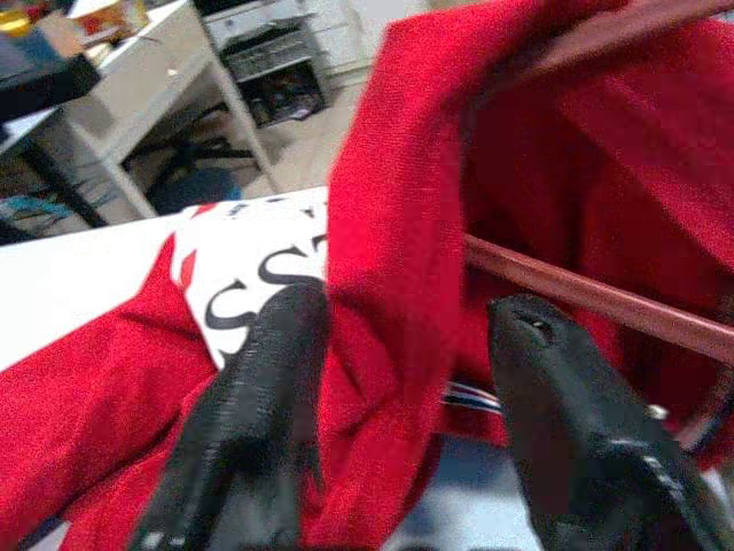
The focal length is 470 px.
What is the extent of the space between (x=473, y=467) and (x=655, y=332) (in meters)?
0.091

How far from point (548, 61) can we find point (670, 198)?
44 mm

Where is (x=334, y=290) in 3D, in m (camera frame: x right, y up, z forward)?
(-0.008, -0.003, 0.102)

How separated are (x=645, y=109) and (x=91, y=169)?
39.53 inches

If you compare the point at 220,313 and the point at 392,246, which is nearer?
the point at 392,246

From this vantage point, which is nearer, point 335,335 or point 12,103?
point 335,335

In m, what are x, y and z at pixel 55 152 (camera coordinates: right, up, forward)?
(-0.593, 0.233, 0.862)

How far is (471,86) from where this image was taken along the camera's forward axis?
98 mm

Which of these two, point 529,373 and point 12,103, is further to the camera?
point 12,103

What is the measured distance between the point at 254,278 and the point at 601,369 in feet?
0.469

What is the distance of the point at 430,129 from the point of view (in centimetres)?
9.6

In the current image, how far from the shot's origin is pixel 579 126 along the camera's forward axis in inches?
4.48

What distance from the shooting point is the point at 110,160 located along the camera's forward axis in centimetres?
89.5

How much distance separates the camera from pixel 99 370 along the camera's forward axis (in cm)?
21.8

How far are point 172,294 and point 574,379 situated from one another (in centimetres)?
20.4

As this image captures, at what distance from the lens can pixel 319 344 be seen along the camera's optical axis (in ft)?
0.302

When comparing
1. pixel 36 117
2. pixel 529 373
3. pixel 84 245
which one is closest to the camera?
pixel 529 373

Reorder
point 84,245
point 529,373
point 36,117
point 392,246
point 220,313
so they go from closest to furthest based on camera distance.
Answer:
point 529,373, point 392,246, point 220,313, point 84,245, point 36,117

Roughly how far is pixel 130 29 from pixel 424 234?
1190mm

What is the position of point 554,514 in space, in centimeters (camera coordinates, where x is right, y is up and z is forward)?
(2.7, -3.5, 6.8)

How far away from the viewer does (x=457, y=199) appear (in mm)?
98

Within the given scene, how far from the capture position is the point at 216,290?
0.184 metres

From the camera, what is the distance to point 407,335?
101mm
